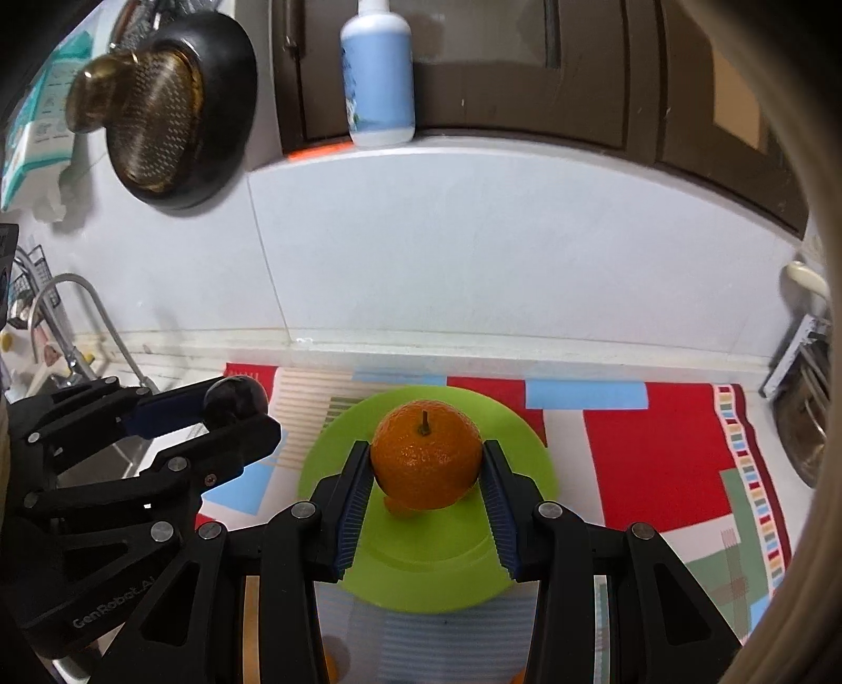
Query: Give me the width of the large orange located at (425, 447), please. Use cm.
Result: 3.8
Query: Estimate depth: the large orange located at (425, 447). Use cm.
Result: 10.2
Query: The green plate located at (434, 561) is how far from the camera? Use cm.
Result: 21.8
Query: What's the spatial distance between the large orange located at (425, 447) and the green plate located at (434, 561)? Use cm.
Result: 17.2
